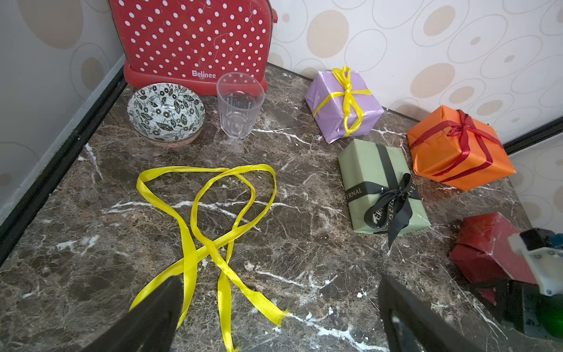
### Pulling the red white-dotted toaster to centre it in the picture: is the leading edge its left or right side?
right

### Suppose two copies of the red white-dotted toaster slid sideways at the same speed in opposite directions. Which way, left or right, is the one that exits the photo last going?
right

